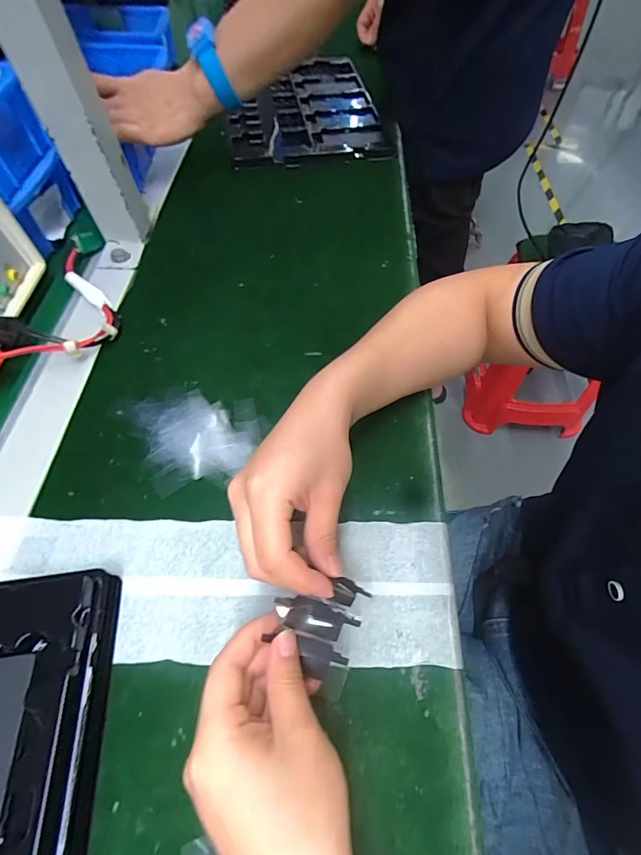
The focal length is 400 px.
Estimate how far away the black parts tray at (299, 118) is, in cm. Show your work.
Opposite edges: (225, 124), (379, 113)
True size ≈ 23.5 cm
Size in the image = sqrt((379 - 225)^2 + (124 - 113)^2) = 154 px
Depth = focal length * true size / size in the image = 400 * 23.5 / 154 = 61.0 cm
